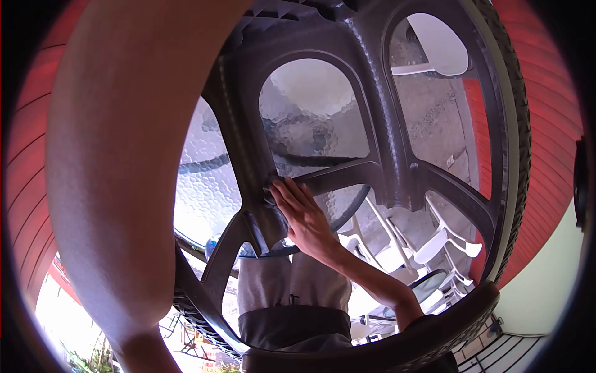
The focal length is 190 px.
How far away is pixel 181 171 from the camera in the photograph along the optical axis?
356 millimetres

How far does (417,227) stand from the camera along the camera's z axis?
1.726 m

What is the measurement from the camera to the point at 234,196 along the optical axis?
0.414 metres

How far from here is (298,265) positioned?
0.540 meters

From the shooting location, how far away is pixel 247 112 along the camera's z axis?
31.7 cm

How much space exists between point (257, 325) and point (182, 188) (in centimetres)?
39.0

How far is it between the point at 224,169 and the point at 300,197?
0.169 meters

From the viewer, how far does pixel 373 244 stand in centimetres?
169.4

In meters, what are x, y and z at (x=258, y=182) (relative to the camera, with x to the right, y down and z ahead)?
(-0.079, -0.005, 0.375)

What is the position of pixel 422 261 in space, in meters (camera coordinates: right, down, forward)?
(1.062, 0.652, 1.288)

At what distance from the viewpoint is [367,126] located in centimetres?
33.7

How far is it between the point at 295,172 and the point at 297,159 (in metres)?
0.028

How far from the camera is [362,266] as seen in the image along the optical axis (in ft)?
1.173

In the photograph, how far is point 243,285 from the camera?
1.641ft

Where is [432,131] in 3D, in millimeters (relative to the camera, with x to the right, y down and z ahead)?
(1046, -416, 1186)

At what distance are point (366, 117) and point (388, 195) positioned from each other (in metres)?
0.189
